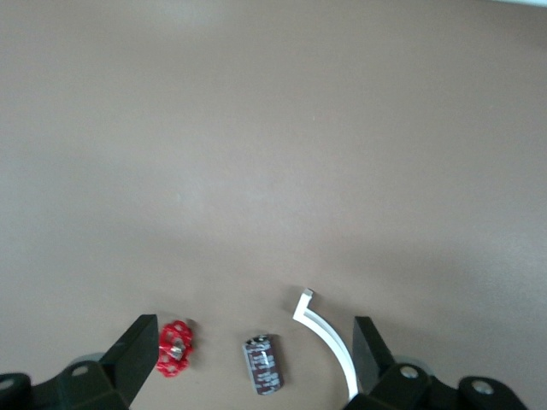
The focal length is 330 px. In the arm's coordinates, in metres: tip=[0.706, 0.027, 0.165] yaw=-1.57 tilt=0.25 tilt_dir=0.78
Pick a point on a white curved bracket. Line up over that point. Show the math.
White curved bracket: pixel (306, 316)
Where the gripper would land: (297, 285)
Gap right in the picture: about 0.010 m
Gap up in the picture: about -0.025 m
Picture right, in the arm's axes = (cos(yaw), sin(yaw)) = (cos(-1.57), sin(-1.57)) = (0.001, -1.000)
Picture up, in the arm's axes = (-sin(yaw), cos(yaw)) = (1.000, 0.001)
Move = gap right * picture right + gap up * picture up = 0.010 * (0.001, -1.000) + (-0.025) * (1.000, 0.001) = (-0.025, -0.010) m
Target = tip + move = (0.706, 0.027) + (-0.025, -0.010) = (0.681, 0.017) m
Length of the move = sqrt((-0.025)^2 + (-0.010)^2) = 0.027 m
Lined up to begin with (within 0.02 m)? 0.027 >= 0.02, so no
